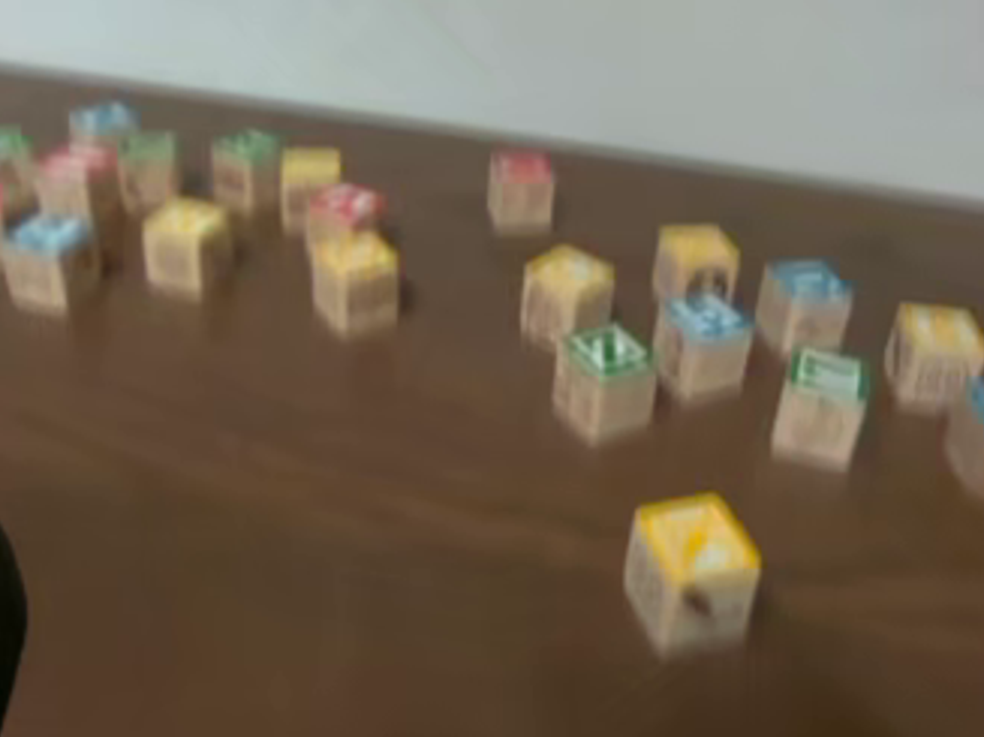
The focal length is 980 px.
How far off are the gripper fingertips from the lone yellow block @ 693,570 (cm)?
21.7

